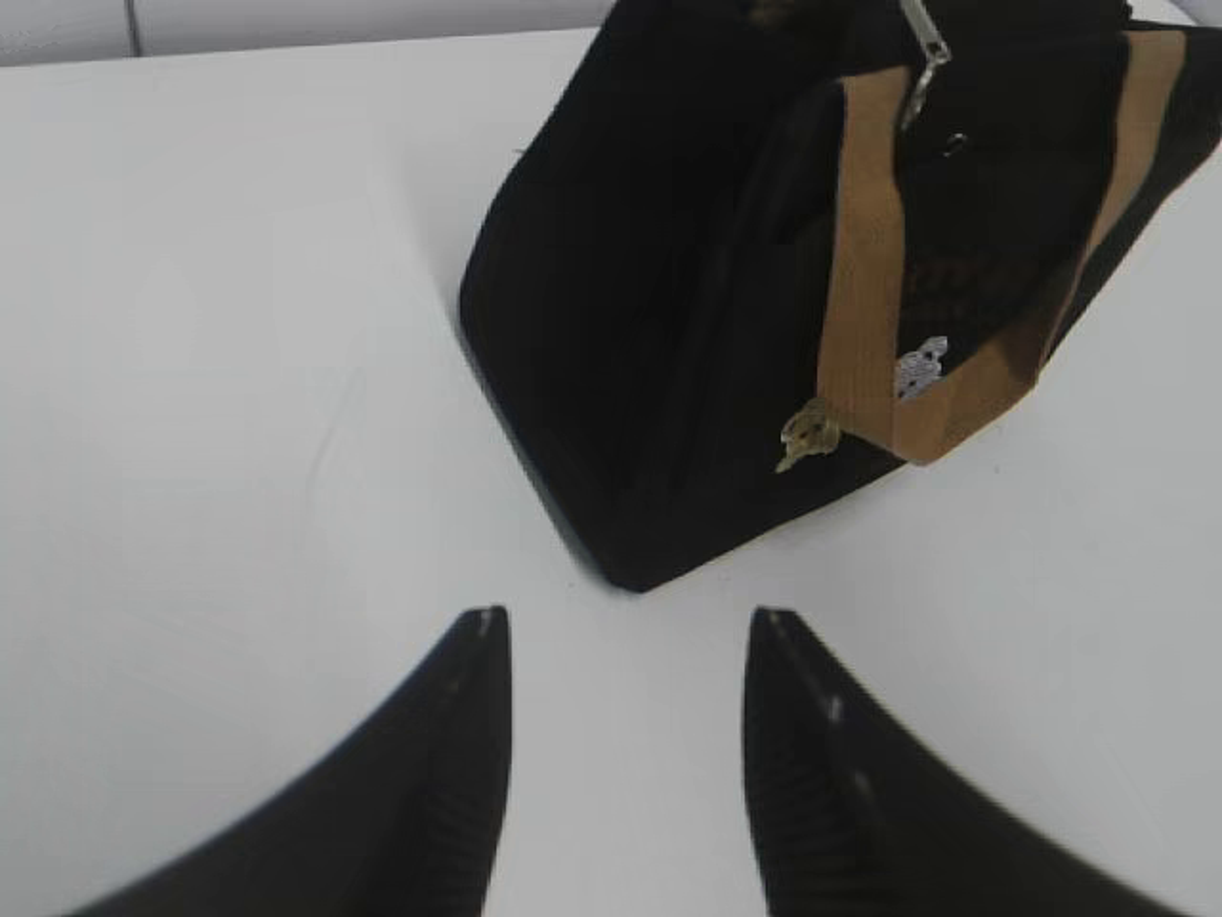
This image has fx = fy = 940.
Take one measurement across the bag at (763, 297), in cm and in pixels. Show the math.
True size ≈ 26.0 cm
Edge pixels: (461, 297), (1095, 297)
Size in pixels = 1095 - 461 = 634 px
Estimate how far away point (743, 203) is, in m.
0.285
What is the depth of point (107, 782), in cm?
29.4
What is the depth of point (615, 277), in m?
0.344
